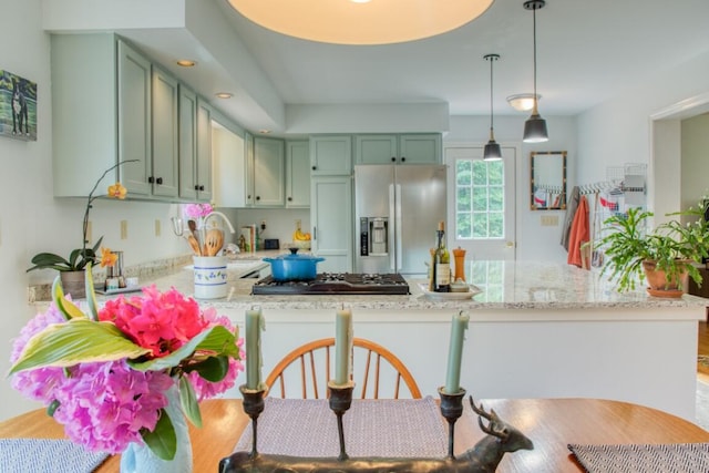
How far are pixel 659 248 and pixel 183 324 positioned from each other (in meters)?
1.93

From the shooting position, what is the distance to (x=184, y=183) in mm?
2898

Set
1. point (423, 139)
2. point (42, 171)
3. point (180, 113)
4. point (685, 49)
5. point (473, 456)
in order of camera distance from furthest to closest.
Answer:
1. point (423, 139)
2. point (685, 49)
3. point (180, 113)
4. point (42, 171)
5. point (473, 456)

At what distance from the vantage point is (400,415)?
1.14m

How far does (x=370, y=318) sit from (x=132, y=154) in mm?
1346

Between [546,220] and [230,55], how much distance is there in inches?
157

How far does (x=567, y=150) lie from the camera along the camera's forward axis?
5359mm

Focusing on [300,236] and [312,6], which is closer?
[312,6]

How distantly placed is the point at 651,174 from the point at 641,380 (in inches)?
104

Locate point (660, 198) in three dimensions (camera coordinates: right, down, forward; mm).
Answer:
(2566, -315, 3990)

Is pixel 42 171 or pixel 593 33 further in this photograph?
pixel 593 33

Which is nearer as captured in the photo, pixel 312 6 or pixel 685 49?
pixel 312 6

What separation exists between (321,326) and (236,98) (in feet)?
6.39

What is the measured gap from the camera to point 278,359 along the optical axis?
201 centimetres

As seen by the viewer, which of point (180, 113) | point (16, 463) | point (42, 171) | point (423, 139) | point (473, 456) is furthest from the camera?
point (423, 139)

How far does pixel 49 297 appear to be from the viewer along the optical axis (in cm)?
203

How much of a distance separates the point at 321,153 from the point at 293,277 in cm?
260

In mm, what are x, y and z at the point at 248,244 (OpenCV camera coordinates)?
(-1123, 82, 5055)

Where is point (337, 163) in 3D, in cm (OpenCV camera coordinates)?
(-17, -71, 464)

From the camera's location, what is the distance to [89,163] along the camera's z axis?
6.98 feet

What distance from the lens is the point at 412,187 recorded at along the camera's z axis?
4.29 m

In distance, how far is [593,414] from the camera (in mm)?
1174

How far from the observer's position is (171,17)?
206 centimetres
